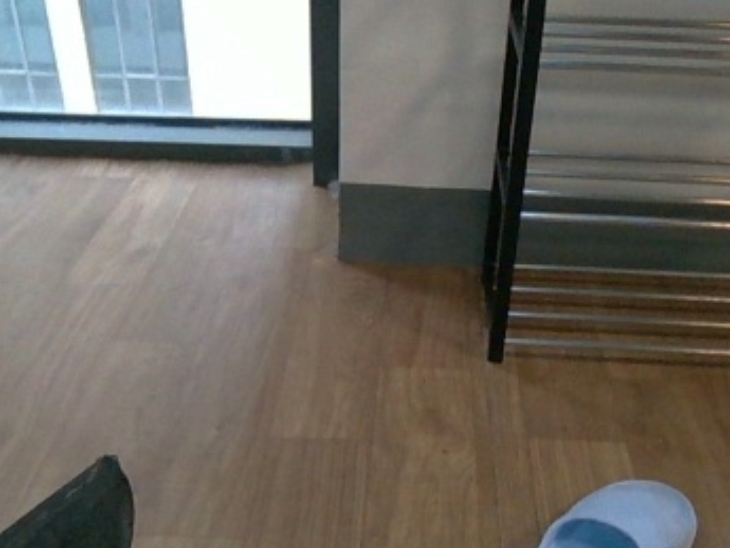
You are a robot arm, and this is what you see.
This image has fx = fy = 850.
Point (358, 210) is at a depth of 113cm.
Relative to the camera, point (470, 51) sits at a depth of 101cm.
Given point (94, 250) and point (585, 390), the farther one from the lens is point (94, 250).
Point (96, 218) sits 131cm from the camera.
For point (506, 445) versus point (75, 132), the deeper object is point (75, 132).
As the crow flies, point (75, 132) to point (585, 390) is 112cm.
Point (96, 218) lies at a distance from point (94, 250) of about 11cm.
